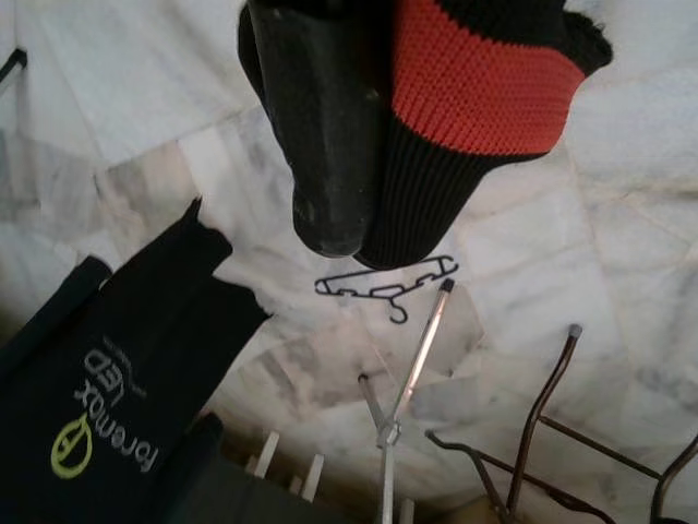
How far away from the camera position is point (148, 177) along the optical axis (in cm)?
102.9

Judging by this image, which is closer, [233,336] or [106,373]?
[106,373]

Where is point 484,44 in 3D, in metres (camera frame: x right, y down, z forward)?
(0.021, -0.035, 0.067)

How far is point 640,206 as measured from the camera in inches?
32.58

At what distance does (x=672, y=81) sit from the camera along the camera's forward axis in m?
0.717

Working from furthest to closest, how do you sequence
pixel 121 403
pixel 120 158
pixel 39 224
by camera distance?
1. pixel 39 224
2. pixel 120 158
3. pixel 121 403

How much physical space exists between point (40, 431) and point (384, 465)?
1.911 feet

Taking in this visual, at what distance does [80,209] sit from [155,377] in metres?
0.634

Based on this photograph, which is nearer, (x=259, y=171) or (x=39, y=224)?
(x=259, y=171)

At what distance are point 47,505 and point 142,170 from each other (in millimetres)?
711

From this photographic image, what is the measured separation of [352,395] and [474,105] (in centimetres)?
133.2

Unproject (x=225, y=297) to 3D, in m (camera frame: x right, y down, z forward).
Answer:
(-0.286, 0.065, 1.012)

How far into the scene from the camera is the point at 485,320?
103.9 cm

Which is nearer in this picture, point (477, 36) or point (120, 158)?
point (477, 36)

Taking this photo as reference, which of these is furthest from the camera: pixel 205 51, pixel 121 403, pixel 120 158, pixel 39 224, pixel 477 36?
pixel 39 224

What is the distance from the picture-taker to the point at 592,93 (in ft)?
2.460

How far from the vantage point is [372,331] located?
3.770 ft

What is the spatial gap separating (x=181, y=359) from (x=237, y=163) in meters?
0.423

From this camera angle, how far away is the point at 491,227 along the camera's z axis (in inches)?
35.59

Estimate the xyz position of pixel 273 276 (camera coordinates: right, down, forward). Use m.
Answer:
(-0.194, 0.019, 1.117)

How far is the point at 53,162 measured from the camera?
3.518ft

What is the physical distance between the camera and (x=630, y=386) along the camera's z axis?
108.4 cm

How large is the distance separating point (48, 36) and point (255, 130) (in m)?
0.454
